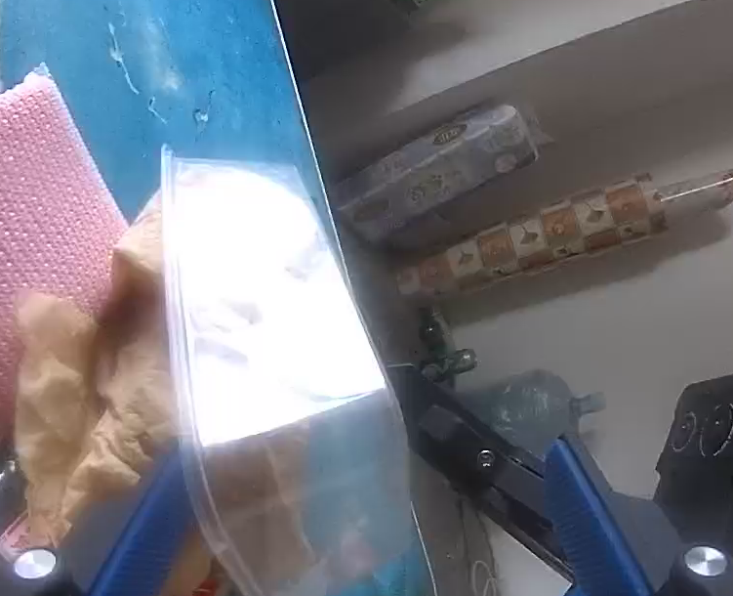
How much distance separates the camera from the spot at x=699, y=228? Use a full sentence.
The z-distance from the camera to the spot at x=699, y=228 is 1.61 m.
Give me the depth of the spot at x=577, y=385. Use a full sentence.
The z-distance from the camera to the spot at x=577, y=385 is 1.74 m.
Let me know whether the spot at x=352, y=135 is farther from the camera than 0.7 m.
Yes
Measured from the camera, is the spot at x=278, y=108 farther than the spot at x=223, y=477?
Yes
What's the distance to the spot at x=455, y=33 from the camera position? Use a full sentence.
Along the camera's viewing axis, the spot at x=455, y=33 is 1.32 m out.
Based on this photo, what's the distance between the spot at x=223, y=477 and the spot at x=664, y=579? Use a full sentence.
The segment joining the spot at x=223, y=477 and the spot at x=664, y=579 has a length of 0.08 m.
